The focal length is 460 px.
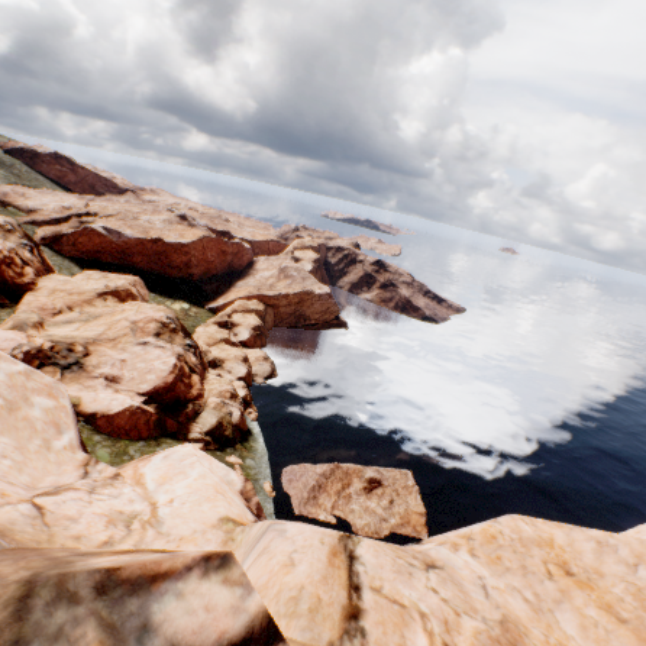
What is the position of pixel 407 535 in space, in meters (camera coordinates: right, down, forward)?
(7.47, 18.99, 39.38)

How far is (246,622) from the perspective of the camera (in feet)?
13.3

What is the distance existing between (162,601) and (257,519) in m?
10.4

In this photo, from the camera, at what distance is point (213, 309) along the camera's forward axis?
256 feet

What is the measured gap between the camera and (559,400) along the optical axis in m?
80.3

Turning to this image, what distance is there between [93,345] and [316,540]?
41.8m

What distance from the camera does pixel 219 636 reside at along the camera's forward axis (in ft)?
12.5

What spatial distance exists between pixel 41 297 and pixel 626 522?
226ft

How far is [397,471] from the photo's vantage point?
45.5 metres

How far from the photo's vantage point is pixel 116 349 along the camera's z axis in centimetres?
4476

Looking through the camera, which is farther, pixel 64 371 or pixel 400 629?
pixel 64 371

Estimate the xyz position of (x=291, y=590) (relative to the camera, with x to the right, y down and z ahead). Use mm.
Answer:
(-566, 4867, 7835)

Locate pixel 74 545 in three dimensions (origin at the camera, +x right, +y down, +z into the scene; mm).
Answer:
(-5192, 4675, 8956)

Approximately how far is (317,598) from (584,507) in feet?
176

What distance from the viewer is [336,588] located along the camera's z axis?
8044 mm

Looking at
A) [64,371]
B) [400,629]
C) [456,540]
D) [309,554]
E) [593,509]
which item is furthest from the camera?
[593,509]

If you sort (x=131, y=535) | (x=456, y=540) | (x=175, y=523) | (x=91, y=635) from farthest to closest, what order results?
1. (x=456, y=540)
2. (x=175, y=523)
3. (x=131, y=535)
4. (x=91, y=635)

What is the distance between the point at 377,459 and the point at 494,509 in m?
12.7

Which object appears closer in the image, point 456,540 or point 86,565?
point 86,565

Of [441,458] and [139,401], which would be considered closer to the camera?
[139,401]

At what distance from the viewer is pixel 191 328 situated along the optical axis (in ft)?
223

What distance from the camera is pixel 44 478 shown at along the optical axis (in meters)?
12.5

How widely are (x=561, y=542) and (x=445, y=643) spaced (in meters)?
7.00
